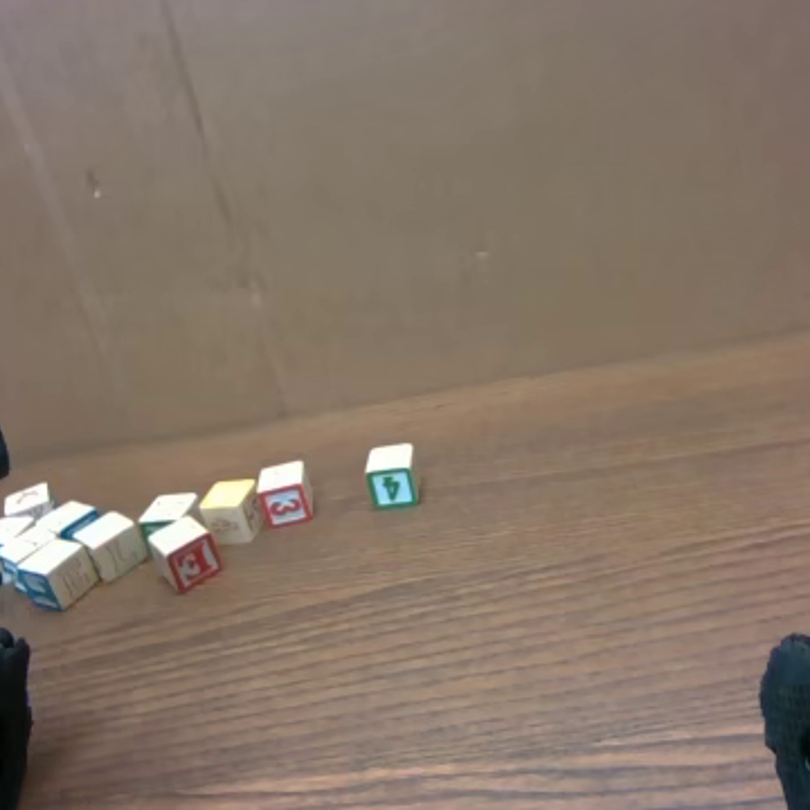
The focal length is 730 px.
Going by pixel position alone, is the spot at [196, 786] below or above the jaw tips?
The spot at [196, 786] appears below the jaw tips in the photo.
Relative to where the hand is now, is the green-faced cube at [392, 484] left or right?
Aligning the TCP with the green-faced cube at [392, 484] requires a shift to the left.
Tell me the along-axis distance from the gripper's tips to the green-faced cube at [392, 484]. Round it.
The remaining forward travel before the fingers are even with the green-faced cube at [392, 484] is 0.34 metres.
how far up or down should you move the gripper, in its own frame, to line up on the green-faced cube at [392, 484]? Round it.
The up/down move of the end effector in its own frame that lines it up with the green-faced cube at [392, 484] is 0.18 metres down.
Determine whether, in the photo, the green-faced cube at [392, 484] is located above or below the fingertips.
The green-faced cube at [392, 484] appears above the fingertips in the photo.
